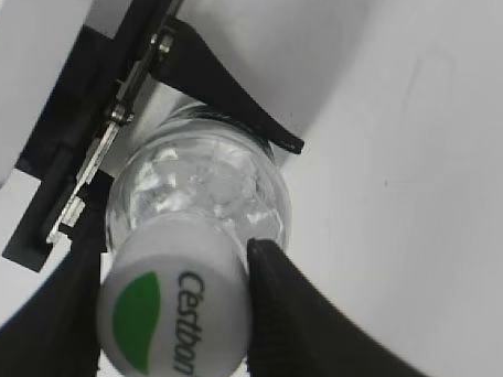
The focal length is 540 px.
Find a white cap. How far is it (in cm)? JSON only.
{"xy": [174, 315], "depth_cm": 10.5}
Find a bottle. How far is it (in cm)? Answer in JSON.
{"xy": [202, 189], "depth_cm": 15.7}
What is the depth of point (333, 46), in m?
0.26
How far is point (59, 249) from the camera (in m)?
0.30
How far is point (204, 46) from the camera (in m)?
0.22
